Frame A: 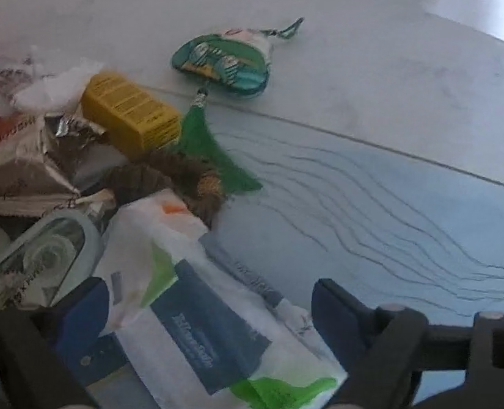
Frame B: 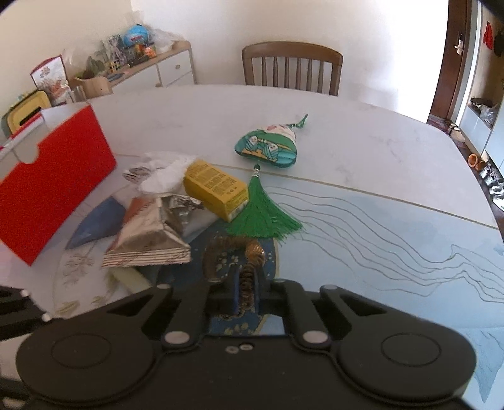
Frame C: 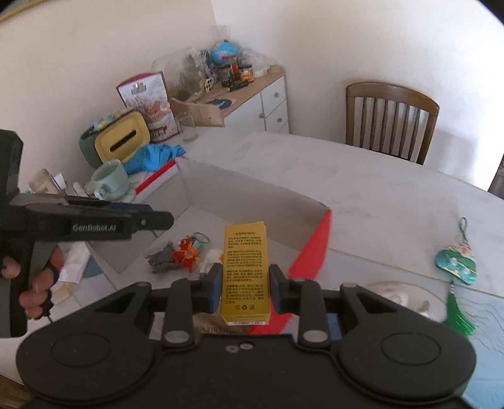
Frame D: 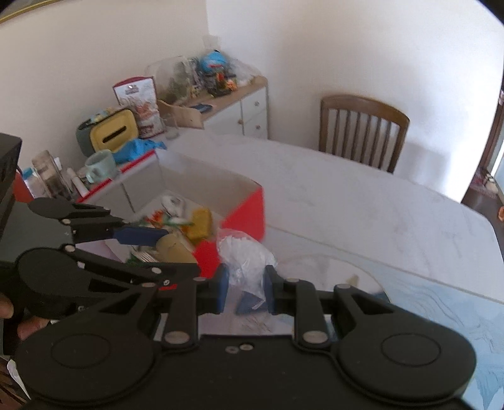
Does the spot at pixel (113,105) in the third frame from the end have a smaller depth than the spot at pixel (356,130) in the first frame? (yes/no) No
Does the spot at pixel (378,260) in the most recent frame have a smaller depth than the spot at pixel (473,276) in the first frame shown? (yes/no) No
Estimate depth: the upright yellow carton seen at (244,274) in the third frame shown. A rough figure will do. 121 mm
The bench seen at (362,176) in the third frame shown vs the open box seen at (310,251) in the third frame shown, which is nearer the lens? The open box
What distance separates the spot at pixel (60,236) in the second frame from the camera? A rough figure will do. 231 mm
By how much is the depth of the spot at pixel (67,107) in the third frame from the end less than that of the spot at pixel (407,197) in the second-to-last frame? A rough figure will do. 79 mm
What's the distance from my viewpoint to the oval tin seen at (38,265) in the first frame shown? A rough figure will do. 188 mm
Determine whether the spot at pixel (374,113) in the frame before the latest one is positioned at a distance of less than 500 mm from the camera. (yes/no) No
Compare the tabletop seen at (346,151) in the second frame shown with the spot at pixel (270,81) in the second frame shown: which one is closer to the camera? The tabletop seen at (346,151) in the second frame shown
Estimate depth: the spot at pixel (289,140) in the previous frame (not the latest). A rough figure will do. 548 mm
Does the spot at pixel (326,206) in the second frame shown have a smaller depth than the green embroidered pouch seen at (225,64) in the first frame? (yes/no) Yes
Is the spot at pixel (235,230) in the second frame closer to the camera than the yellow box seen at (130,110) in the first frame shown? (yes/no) Yes
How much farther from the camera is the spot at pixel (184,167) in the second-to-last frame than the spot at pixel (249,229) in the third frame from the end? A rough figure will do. 160 mm
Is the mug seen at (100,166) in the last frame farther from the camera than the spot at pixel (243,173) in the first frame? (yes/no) Yes
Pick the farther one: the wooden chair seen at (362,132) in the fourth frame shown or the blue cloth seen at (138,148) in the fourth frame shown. The wooden chair
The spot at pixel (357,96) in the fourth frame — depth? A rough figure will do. 911 mm
